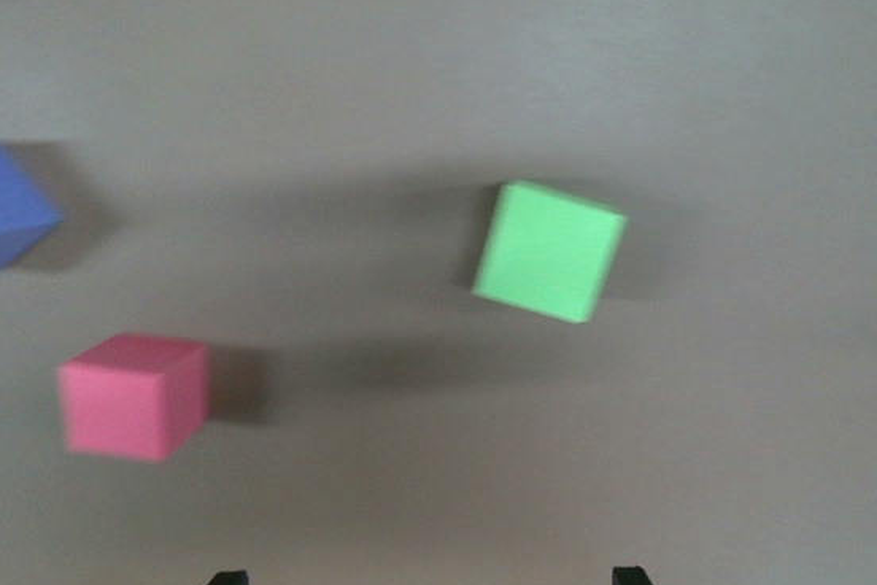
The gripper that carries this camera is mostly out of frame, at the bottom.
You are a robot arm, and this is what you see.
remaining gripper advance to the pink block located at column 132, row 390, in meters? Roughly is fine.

About 0.21 m.

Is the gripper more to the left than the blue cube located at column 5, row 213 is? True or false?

False.

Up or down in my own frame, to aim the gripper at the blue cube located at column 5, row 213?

In the end effector's frame, the vertical direction toward the blue cube located at column 5, row 213 is up.

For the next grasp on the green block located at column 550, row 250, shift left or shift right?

The answer is right.

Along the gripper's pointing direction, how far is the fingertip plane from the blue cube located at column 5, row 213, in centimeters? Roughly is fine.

Around 21 cm to go.

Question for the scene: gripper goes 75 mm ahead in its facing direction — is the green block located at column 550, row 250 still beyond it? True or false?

True.

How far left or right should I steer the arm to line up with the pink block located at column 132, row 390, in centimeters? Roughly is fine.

For the pink block located at column 132, row 390: 19 cm left.

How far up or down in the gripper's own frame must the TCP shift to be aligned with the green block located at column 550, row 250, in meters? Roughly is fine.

For the arm to point straight at the green block located at column 550, row 250, its up/down shift in gripper coordinates is 0.09 m up.

